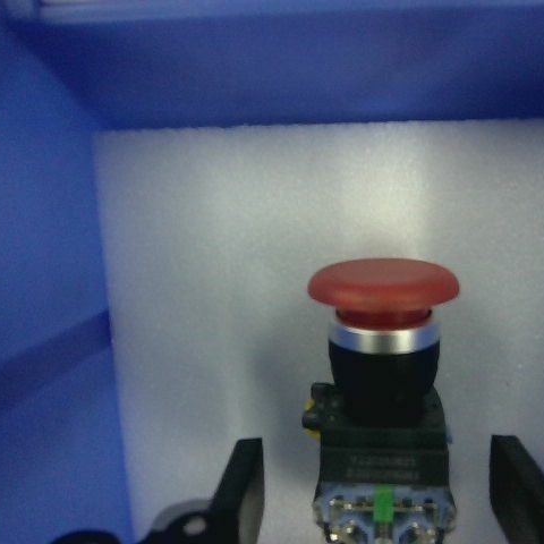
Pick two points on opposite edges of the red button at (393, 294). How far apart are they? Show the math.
True size ≈ 4.2 cm
Edge pixels: (309, 294), (457, 294)
Size in the image = 457 - 309 = 148 px
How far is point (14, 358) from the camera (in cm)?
11.8
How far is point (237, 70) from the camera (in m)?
0.132
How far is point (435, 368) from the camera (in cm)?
14.1
